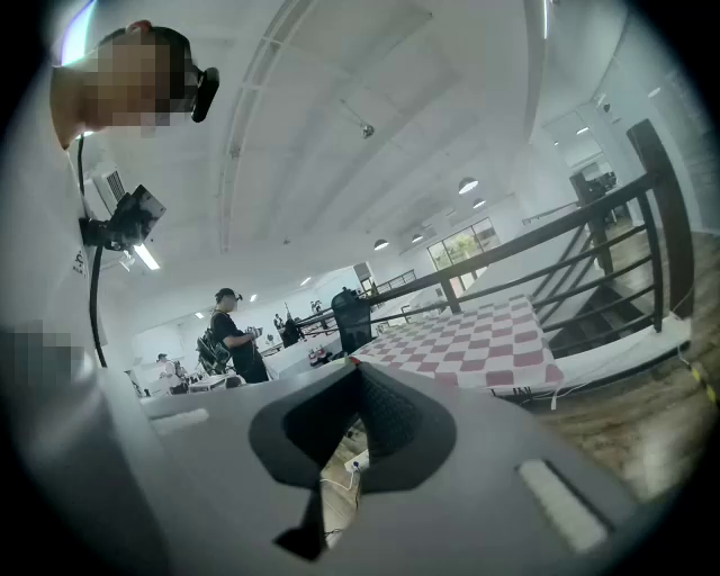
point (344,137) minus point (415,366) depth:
1.97 meters
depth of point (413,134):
2.99 meters
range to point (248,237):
4.19 meters
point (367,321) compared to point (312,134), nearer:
point (367,321)
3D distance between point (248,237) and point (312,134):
3.22 meters
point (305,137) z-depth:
2.37 meters
